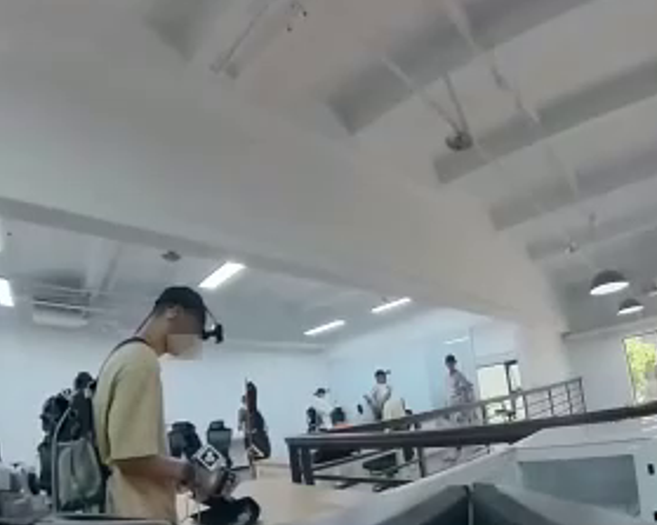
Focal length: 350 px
**Determine whether pixel column 377, row 121 is located at a distance greater than 6 m from the camera. Answer in JSON.**
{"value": false}

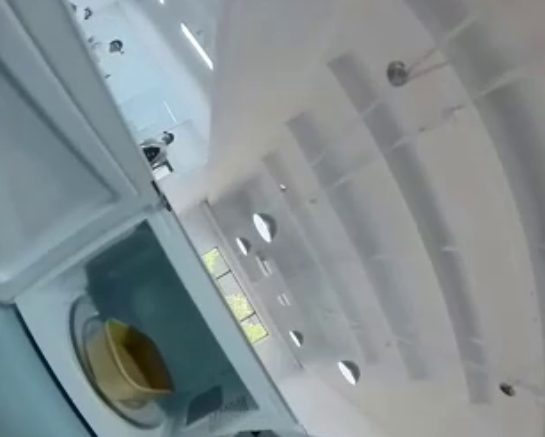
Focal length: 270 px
**Determine whether pixel column 315, row 57 is located at a distance greater than 6.6 m from the camera. Answer in JSON.**
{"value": false}

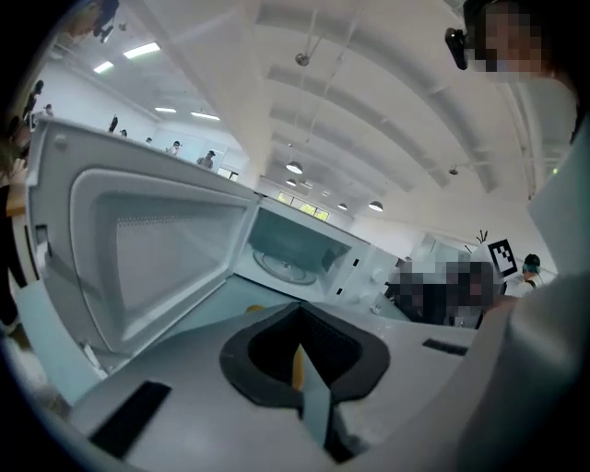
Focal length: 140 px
**Determine whether pixel column 197, row 217 is located at a distance greater than 0.4 m from the camera. Answer in JSON.**
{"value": false}

